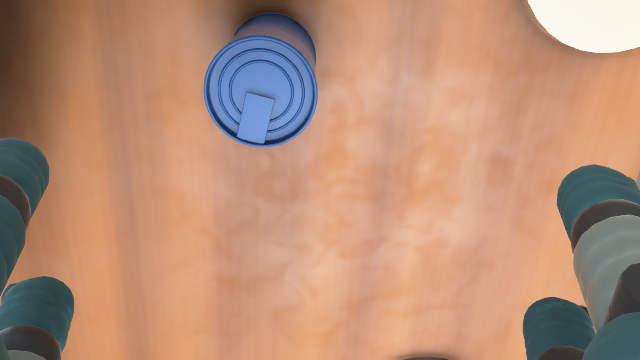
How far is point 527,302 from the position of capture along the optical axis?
1.322 feet

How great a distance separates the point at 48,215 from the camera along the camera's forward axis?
14.36 inches

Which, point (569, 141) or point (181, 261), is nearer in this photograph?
point (569, 141)

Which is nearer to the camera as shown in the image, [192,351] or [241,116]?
[241,116]

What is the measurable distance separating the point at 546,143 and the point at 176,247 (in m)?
0.269

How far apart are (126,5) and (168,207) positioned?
0.135m

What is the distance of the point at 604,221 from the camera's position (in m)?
0.093

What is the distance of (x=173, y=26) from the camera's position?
313 mm

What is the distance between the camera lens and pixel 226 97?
24.8 cm

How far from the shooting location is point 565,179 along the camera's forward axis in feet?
0.390

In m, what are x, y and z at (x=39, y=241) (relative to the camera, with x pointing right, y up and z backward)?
(-0.202, -0.044, -0.373)

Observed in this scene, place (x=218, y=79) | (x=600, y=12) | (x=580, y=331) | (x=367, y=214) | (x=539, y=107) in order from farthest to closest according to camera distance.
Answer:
(x=367, y=214) → (x=539, y=107) → (x=600, y=12) → (x=218, y=79) → (x=580, y=331)

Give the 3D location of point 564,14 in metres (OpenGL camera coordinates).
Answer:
(0.141, 0.096, -0.300)

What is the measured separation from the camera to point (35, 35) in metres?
0.314

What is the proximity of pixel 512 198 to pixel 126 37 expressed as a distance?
0.908 ft

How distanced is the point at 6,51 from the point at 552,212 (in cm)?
37.6

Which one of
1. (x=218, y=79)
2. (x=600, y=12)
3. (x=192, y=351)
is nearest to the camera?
(x=218, y=79)

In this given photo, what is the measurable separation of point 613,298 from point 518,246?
1.064ft

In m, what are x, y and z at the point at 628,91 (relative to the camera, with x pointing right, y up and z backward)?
(0.199, 0.057, -0.334)

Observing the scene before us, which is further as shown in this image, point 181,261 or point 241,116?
point 181,261

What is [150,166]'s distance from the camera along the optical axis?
1.150ft

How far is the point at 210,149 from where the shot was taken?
34.6 centimetres

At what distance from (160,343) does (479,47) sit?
324mm
